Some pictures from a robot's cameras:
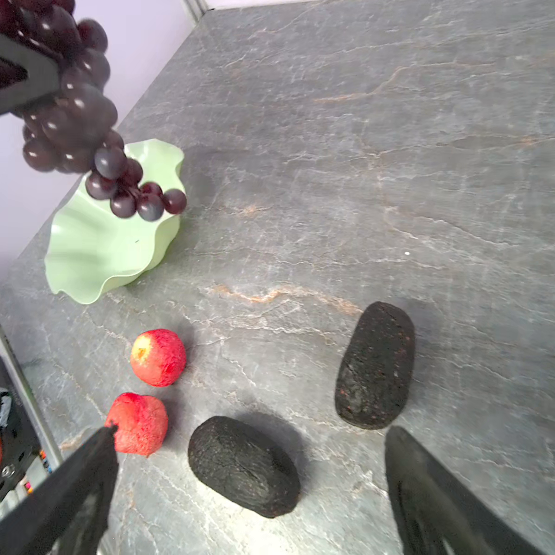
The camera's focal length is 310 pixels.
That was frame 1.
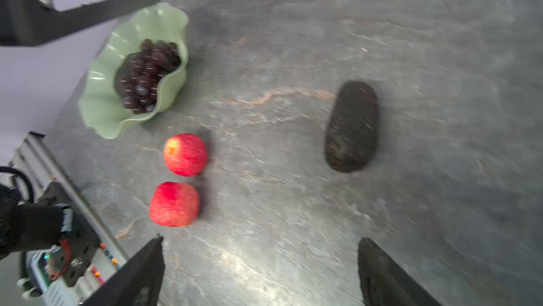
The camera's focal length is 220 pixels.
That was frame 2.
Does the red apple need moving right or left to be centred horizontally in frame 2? Right.
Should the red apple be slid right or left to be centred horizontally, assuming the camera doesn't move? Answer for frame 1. Right.
